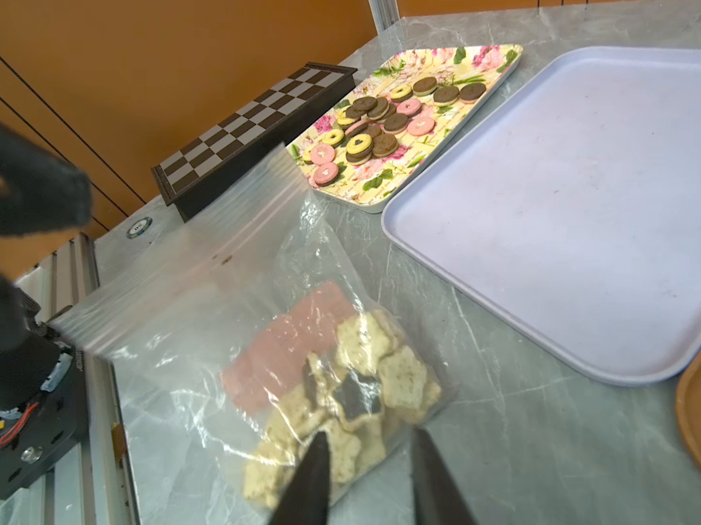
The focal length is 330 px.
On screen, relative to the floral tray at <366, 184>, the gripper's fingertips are lower.
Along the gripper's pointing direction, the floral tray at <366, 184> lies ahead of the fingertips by 0.287 m.
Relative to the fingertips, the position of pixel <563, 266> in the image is higher.
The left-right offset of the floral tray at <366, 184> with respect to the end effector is 0.008 m to the left.
